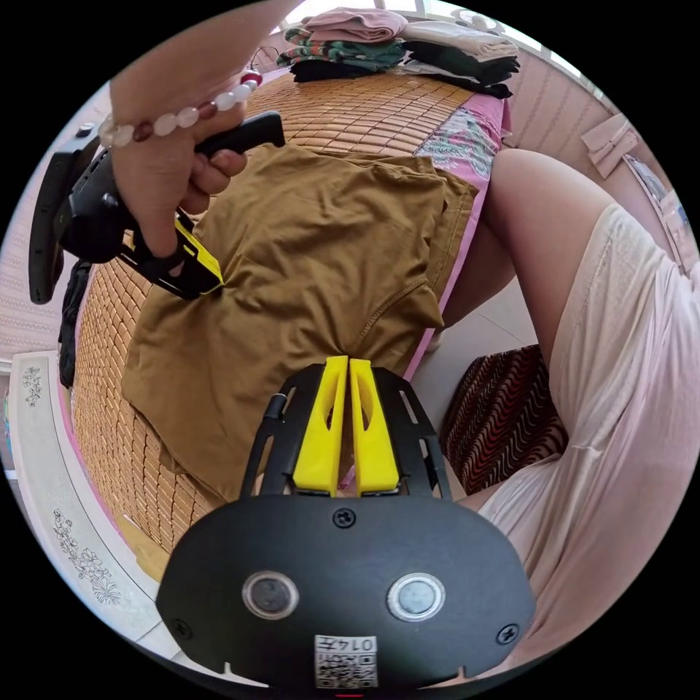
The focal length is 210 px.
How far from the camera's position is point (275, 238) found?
0.596ft

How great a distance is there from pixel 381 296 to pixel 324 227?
8.9 cm

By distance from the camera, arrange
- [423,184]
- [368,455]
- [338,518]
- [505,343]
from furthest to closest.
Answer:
1. [505,343]
2. [423,184]
3. [368,455]
4. [338,518]

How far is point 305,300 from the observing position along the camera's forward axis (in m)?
0.19

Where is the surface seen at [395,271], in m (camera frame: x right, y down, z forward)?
(0.042, -0.081, 0.181)

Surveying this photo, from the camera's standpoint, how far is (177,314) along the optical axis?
0.621 ft

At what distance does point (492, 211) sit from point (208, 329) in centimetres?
43.3

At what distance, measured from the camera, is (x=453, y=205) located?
0.590 feet

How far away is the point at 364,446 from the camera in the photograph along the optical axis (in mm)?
73

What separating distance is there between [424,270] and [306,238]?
118 millimetres

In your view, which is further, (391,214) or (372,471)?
(391,214)

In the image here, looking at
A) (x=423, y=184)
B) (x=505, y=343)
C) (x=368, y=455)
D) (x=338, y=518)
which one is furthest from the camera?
(x=505, y=343)

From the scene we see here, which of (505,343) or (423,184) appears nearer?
(423,184)

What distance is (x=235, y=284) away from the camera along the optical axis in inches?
7.51

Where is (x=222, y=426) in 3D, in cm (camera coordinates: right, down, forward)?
(-13.4, 7.0, 18.2)

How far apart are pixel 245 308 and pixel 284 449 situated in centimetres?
17.1

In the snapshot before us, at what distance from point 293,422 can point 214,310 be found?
0.602 feet

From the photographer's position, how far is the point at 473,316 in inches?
27.14

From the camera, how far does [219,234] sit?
0.615 ft

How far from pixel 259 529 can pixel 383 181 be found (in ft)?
0.88

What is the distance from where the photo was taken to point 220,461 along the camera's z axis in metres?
0.17

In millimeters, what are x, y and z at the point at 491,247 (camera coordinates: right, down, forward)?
(258, -202, 293)

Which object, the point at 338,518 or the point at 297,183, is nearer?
the point at 338,518
